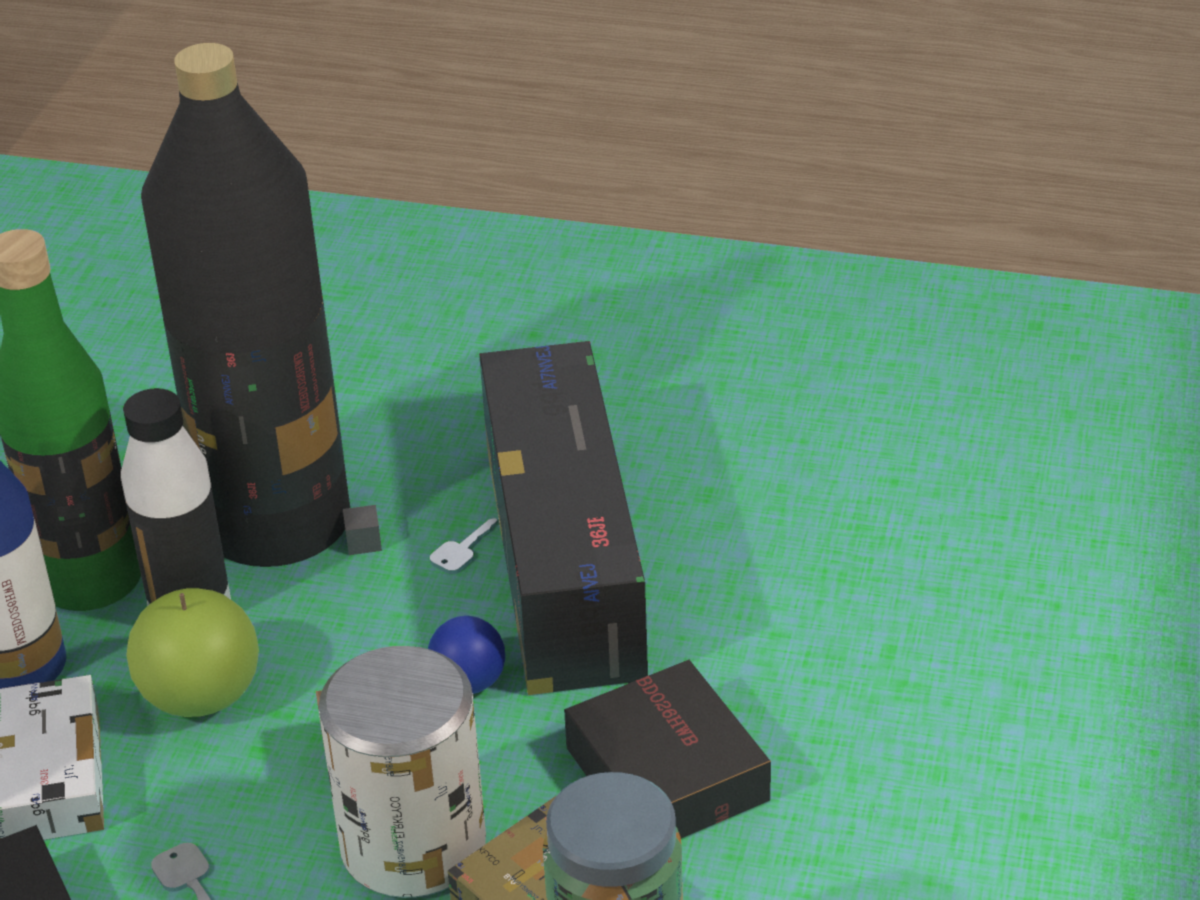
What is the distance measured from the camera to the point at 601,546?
4.320ft

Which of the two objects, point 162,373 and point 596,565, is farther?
point 162,373

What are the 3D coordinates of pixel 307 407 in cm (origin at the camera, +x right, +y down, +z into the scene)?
(-16.2, -2.4, 136.9)

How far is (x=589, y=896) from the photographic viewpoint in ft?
3.491

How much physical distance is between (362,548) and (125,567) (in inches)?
5.31

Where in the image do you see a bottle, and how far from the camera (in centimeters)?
(169, 500), 132.2 centimeters

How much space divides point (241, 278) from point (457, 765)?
29.1cm

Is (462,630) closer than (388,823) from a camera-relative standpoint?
No

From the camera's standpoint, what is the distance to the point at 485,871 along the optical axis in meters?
1.208

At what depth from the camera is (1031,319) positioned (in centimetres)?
158.2

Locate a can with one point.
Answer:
(403, 768)

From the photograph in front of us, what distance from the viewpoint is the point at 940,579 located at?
1397mm

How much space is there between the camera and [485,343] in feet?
5.192

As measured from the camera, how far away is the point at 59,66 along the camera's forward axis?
3131mm

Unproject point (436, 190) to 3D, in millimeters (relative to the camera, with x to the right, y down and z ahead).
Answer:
(-191, -303, 2883)

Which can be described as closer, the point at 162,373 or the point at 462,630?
the point at 462,630

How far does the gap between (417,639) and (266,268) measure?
22.7cm

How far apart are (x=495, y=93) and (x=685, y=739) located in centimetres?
188.1

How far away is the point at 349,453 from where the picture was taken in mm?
1502
